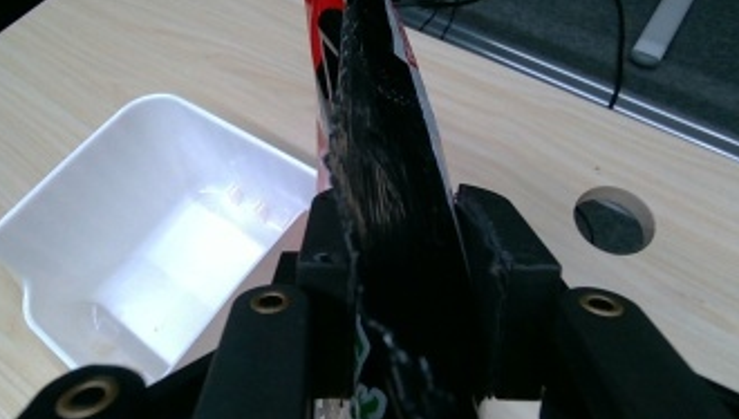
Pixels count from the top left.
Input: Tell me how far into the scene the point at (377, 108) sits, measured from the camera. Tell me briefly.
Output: Approximately 8.5 cm.
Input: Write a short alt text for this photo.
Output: A black gripper holds a dark object with red markings above a light wooden table, beside a white plastic bin.
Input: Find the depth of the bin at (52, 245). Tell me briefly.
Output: About 26.9 cm from the camera.
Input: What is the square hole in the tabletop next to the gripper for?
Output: The hole in the tabletop is round, not square, and the photo doesn't show what it's for.
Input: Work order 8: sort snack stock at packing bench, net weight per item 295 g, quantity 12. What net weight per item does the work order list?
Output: The work order lists a net weight of 295 g per item.
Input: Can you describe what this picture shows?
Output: Seen from above, two black gripper jaws are closed around a mostly black item with some red and white on it, with an empty-looking white bin to the left and a round hole in the pale wood-look table to the right.
